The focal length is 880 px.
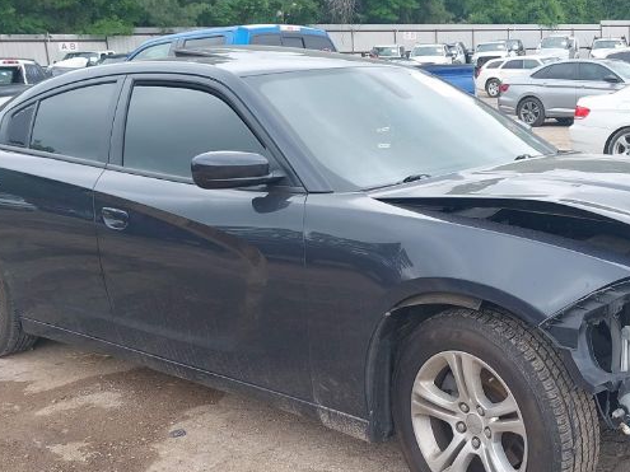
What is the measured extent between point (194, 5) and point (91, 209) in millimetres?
47607

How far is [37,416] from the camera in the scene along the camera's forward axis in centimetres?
449

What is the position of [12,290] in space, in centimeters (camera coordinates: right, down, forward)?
(-165, 30, 499)

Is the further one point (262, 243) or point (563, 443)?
point (262, 243)

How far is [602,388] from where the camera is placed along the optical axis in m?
2.69

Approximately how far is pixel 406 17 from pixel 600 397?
56.9 meters

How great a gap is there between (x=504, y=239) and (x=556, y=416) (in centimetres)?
61

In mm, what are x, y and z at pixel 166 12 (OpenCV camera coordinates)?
(-7860, -11912, 48443)

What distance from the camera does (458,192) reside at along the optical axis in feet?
10.6

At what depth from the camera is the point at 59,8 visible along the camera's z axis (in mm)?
46908

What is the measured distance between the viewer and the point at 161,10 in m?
48.2

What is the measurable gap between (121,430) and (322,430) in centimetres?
96

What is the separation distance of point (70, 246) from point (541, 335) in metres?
2.55

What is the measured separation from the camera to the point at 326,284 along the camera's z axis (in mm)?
3348

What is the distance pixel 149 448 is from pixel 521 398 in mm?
1922

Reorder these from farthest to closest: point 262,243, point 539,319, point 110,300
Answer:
point 110,300
point 262,243
point 539,319

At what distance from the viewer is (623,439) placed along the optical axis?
3673 mm

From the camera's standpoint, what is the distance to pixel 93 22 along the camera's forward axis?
48.0m

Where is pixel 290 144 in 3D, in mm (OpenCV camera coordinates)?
(-95, -371, 3623)

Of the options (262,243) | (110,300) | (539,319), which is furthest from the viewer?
(110,300)

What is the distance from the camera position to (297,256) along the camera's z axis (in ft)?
11.3

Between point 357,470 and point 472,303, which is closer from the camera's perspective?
point 472,303

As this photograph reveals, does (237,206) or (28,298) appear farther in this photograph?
(28,298)
